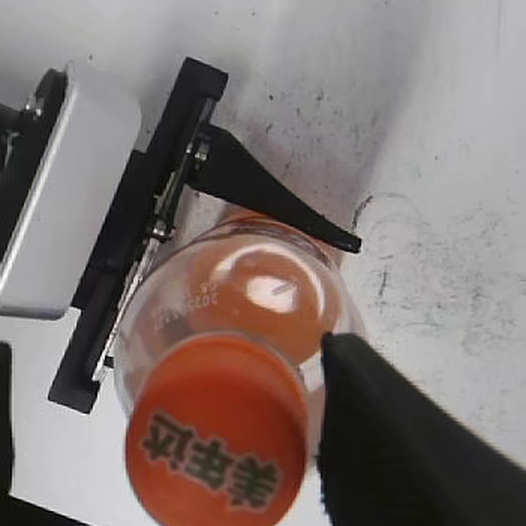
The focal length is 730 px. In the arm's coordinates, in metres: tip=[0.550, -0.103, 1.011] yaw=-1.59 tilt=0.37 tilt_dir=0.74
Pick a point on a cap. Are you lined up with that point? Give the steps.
Cap: at (219, 438)
Going straight down, the gripper lands at: (167, 395)
Error right in the picture ≈ 0.010 m
Error up in the picture ≈ -0.003 m
Picture right, in the arm's axes = (cos(yaw), sin(yaw)) = (cos(-1.59), sin(-1.59)) = (-0.019, -1.000)
Picture up, in the arm's axes = (-sin(yaw), cos(yaw)) = (1.000, -0.019)
Move = error right × picture right + error up × picture up = 0.010 × (-0.019, -1.000) + (-0.003) × (1.000, -0.019) = (-0.003, -0.010) m
Goal = tip + move = (0.550, -0.103) + (-0.003, -0.010) = (0.547, -0.113) m
Distance to move = √((-0.003)² + (-0.010)²) = 0.010 m
Lined up (within 0.02 m)? 0.010 < 0.02, so yes
